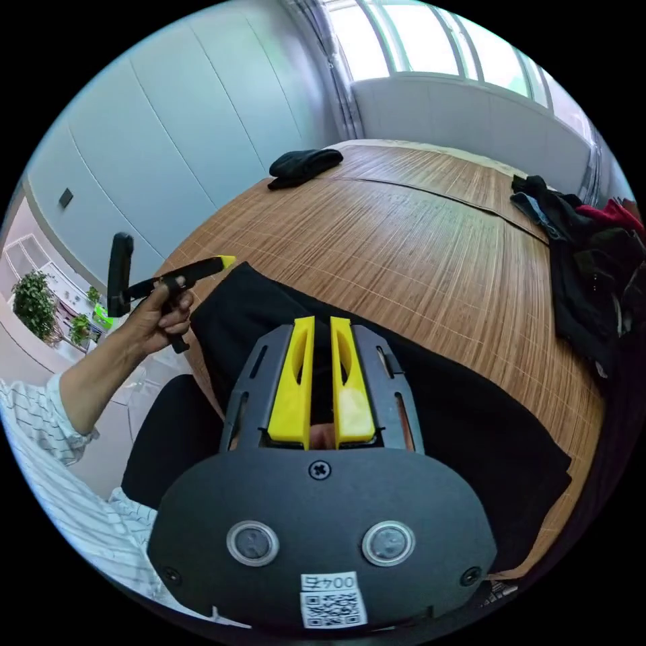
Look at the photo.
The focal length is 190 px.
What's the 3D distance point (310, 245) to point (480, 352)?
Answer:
17.0 in.
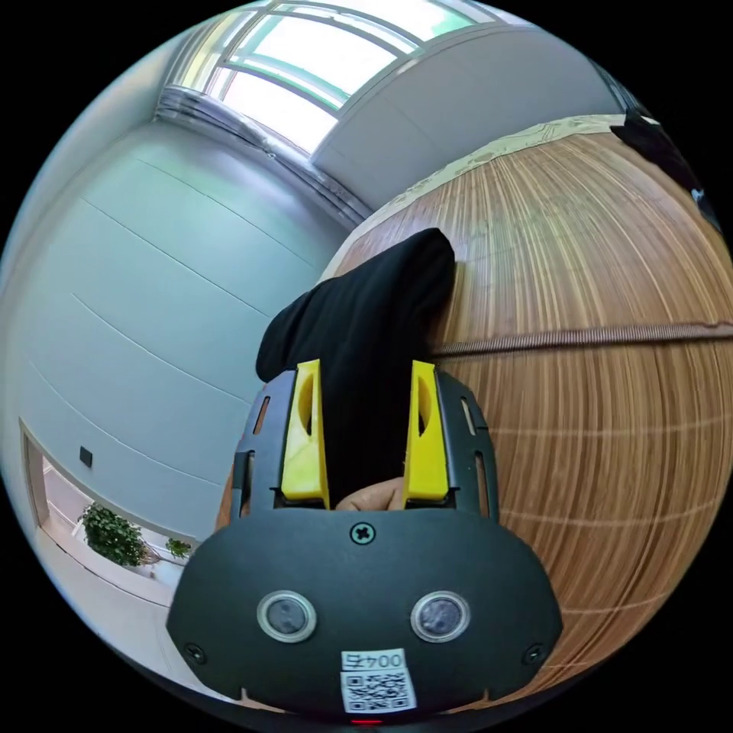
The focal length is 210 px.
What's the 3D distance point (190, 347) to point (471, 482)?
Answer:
59.9 in.
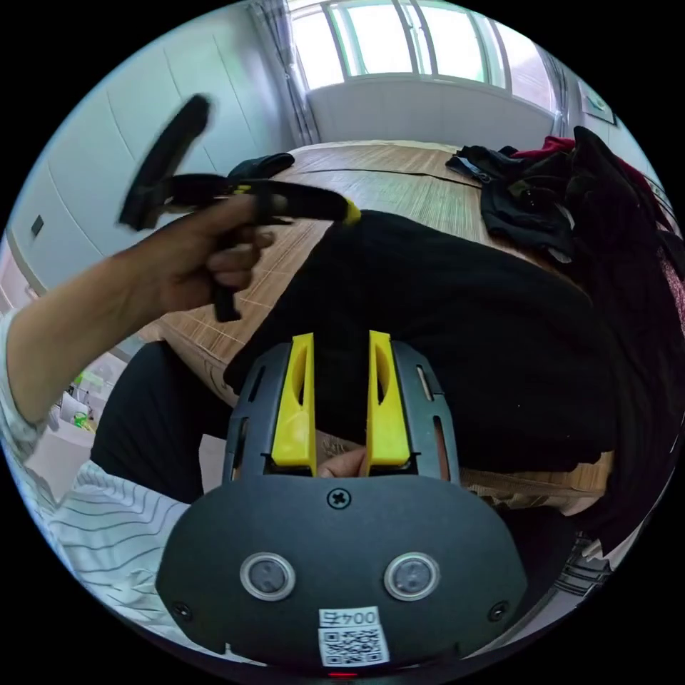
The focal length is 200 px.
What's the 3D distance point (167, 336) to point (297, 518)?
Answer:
20.1 in.
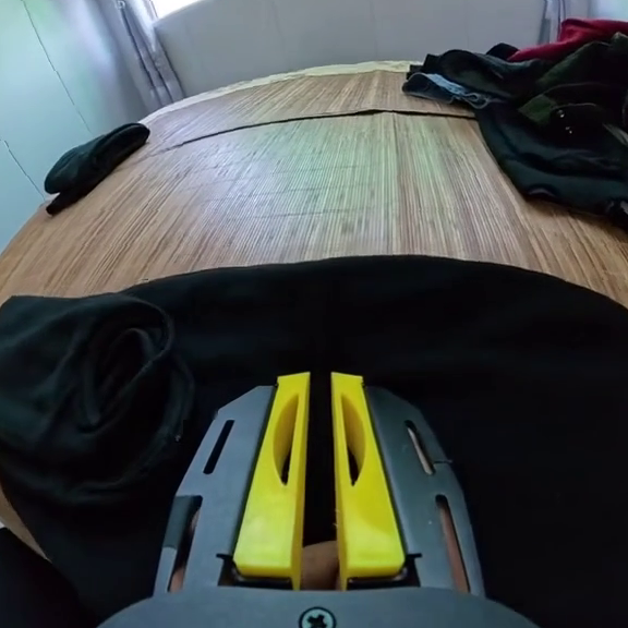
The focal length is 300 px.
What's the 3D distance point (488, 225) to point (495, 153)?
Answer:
8.0 in.
